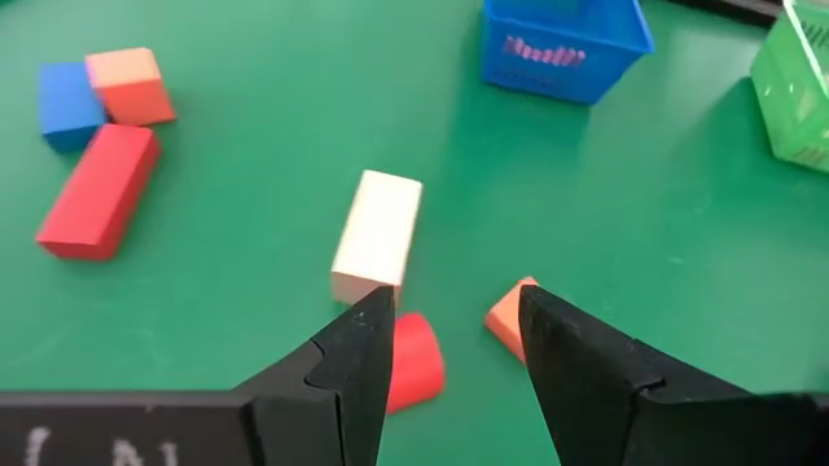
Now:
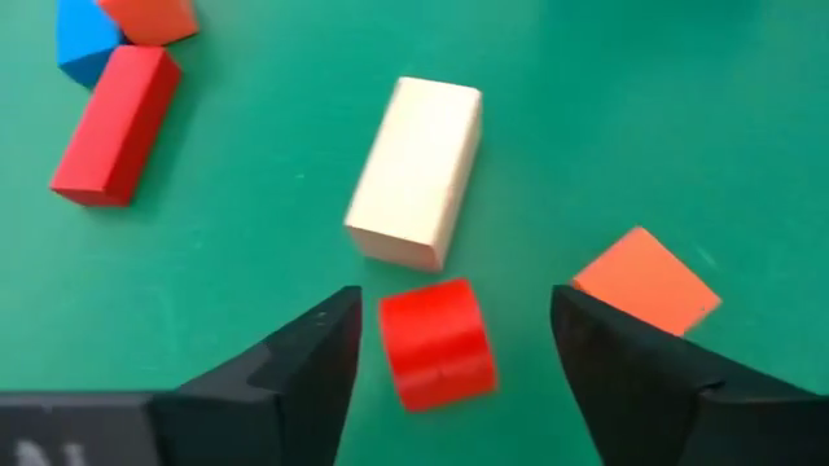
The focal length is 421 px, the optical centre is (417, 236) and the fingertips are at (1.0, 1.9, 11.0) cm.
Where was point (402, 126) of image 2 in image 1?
[369, 203]
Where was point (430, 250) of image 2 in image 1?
[395, 290]
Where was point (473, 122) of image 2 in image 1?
[418, 203]
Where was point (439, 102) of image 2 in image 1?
[395, 188]
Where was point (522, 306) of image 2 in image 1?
[453, 332]
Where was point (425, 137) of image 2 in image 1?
[387, 211]
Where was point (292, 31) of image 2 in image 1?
[258, 128]
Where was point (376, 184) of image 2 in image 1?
[354, 242]
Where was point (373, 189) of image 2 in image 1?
[352, 246]
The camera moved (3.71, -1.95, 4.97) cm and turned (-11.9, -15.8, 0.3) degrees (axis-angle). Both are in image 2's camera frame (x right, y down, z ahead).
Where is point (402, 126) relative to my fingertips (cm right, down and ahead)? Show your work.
Match in image 1: (369, 203)
Lens distortion: small
Without the rotation = (369, 203) rotated by (11.9, 15.8, -0.3) degrees = (486, 111)
Disparity in x = 486 − 402 = 84 px
Pixels from centre = 486 − 417 = 69 px
Depth = (focal length × move right − pixels from centre × move ahead) / disparity = (421 × 3.71 − 69 × 4.97) / 84 = (1561.91 − 342.93) / 84 = 1218.98 / 84 = 14.5 cm
Right of the camera = (x − centre x) × depth / focal length = (402 − 417) × 14.5 / 421 = -0.5 cm
Down from the camera = (y − centre y) × depth / focal length = (126 − 236) × 14.5 / 421 = -3.8 cm
From the fingertips = (right, down, depth) − fingertips = (-0.5, -3.8, 14.5) − (1.0, 1.9, 11.0) = (-1.5, -5.7, 3.5) cm
If I closed now, would that point be between the fingertips? no
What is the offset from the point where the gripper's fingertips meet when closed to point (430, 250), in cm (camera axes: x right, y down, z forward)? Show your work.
Match in image 1: (395, 290)
Lens distortion: small
Without the rotation = (395, 290) rotated by (11.9, 15.8, -0.3) degrees = (513, 202)
Disparity in x = 513 − 430 = 83 px
Pixels from centre = 513 − 417 = 96 px
Depth = (focal length × move right − pixels from centre × move ahead) / disparity = (421 × 3.71 − 96 × 4.97) / 83 = (1561.91 − 477.12) / 83 = 1084.79 / 83 = 13.1 cm
Right of the camera = (x − centre x) × depth / focal length = (430 − 417) × 13.1 / 421 = 0.4 cm
Down from the camera = (y − centre y) × depth / focal length = (250 − 236) × 13.1 / 421 = 0.4 cm
From the fingertips = (right, down, depth) − fingertips = (0.4, 0.4, 13.1) − (1.0, 1.9, 11.0) = (-0.6, -1.5, 2.1) cm
If I closed now, would that point be between the fingertips? no
